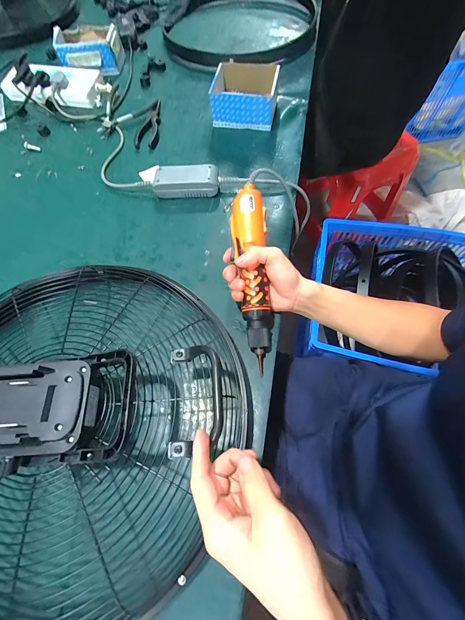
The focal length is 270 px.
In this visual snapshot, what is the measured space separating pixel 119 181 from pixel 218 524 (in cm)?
59.1

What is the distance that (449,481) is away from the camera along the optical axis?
8.10 inches

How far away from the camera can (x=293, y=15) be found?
0.809 m

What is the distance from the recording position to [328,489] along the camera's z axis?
391 mm

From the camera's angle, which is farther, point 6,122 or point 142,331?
point 6,122

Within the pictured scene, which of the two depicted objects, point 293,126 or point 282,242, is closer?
point 282,242

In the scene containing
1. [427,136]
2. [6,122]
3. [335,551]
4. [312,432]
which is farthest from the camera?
[427,136]

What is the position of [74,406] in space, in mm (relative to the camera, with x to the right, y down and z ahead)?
(-161, 98, 277)

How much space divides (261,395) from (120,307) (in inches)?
9.89

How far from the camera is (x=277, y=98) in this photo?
637 millimetres

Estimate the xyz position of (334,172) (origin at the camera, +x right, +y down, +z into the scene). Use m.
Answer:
(0.440, -0.596, 1.178)

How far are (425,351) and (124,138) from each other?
28.78 inches

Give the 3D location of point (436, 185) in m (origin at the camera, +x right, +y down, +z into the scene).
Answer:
(1.099, -0.667, 1.464)

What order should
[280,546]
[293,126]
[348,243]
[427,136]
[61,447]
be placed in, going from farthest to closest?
[427,136], [348,243], [293,126], [61,447], [280,546]

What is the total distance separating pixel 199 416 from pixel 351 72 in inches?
34.09

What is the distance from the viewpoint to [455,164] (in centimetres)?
139.5

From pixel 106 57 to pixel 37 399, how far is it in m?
0.851

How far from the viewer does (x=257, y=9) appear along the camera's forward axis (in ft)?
2.805

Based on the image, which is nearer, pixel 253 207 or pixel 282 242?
pixel 253 207

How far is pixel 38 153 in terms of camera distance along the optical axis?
23.80 inches

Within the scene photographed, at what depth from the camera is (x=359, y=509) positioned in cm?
30.2

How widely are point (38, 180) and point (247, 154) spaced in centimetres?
45.2

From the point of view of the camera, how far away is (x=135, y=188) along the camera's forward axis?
1.792ft
